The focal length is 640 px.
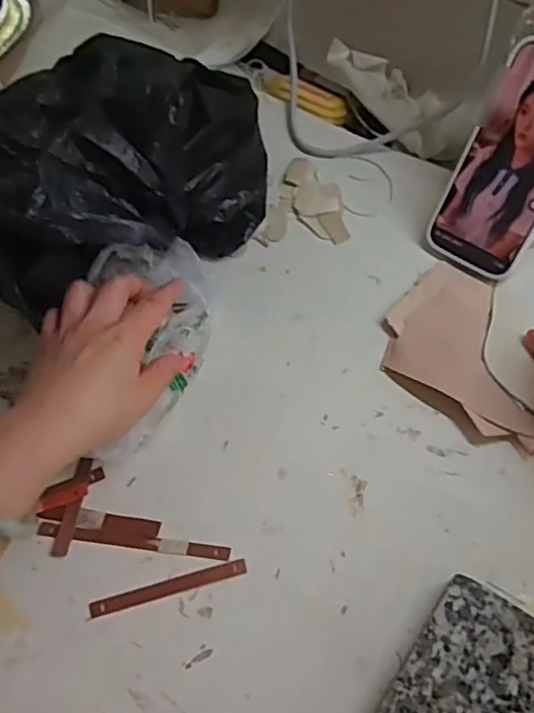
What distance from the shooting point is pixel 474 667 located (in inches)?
14.46

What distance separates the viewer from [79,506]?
462 mm

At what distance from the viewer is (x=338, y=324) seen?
526mm

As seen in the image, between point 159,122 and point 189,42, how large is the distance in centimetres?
36.4

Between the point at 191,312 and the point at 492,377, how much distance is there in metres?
0.232

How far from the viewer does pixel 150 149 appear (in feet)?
1.574

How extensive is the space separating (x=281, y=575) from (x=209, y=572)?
50mm

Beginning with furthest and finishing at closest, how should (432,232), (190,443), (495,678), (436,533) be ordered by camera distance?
(432,232) > (190,443) > (436,533) > (495,678)

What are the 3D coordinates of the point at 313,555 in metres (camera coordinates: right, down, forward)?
(0.032, 0.138, 0.434)

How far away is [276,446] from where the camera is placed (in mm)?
478

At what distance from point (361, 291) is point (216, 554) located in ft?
0.811

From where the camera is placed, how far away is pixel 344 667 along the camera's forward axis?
0.393 meters

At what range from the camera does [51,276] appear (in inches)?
18.17

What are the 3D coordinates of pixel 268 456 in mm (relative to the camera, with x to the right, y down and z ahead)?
(1, 75, 475)

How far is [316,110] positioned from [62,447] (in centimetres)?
46.2

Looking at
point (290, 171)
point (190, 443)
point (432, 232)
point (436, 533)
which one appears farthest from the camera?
point (290, 171)

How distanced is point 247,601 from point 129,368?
175 millimetres

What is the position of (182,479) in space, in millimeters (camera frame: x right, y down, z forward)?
(-63, 92, 469)

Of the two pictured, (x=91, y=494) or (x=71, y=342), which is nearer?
(x=71, y=342)

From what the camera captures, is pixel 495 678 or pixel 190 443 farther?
pixel 190 443

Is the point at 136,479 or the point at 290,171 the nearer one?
the point at 136,479

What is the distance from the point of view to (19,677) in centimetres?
40.7

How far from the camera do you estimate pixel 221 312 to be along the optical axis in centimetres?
53.2
